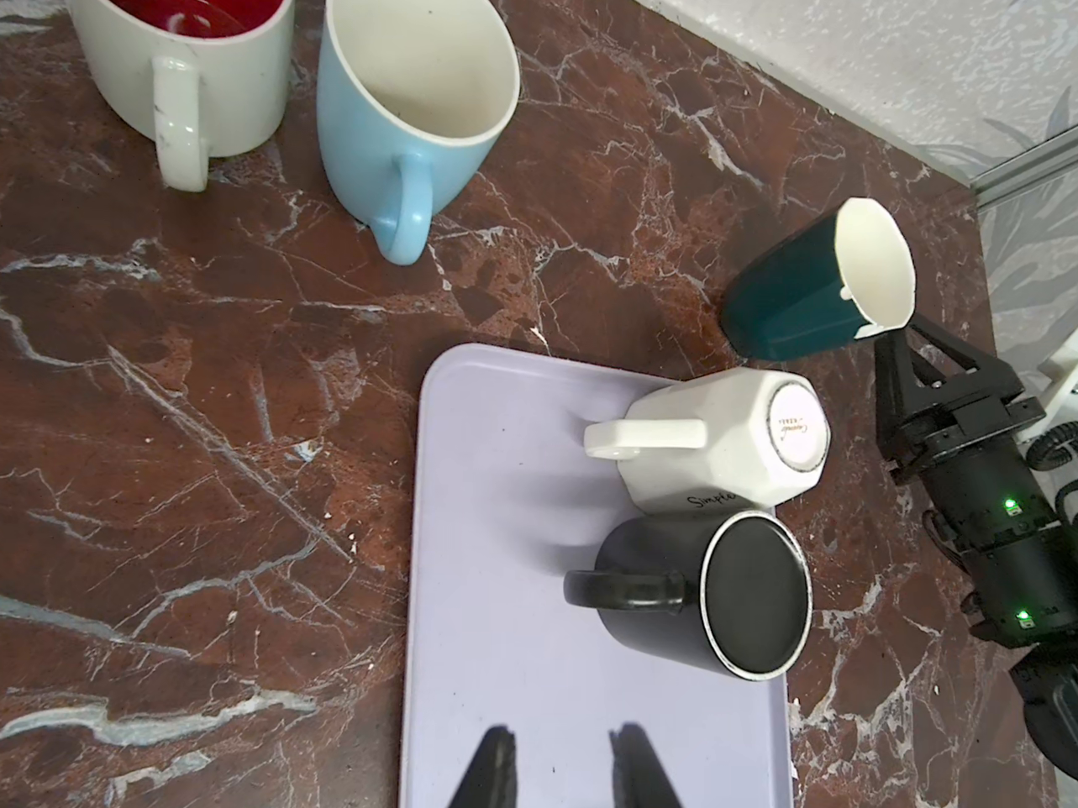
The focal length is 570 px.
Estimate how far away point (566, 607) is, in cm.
34.2
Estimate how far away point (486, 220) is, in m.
0.359
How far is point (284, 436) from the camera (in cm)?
28.4
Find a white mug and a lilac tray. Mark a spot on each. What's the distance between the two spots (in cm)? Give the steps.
White mug: at (722, 440), depth: about 30.0 cm
Lilac tray: at (514, 660), depth: about 32.2 cm
Difference in the image plane: about 16.2 cm
Depth difference = 32.2 - 30.0 = 2.2 cm
Total distance = sqrt(difference in the image plane^2 + depth difference^2) = sqrt(16.2^2 + 2.2^2) = 16.3 cm
